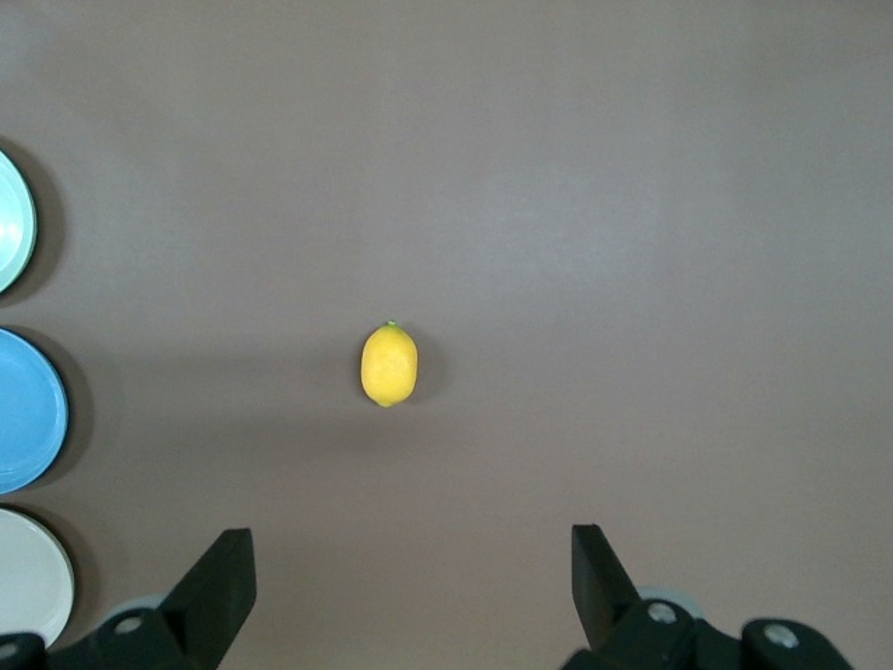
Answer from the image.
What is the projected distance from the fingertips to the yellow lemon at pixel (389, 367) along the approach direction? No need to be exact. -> 414 mm.
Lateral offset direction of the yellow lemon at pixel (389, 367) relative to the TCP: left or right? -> Left.
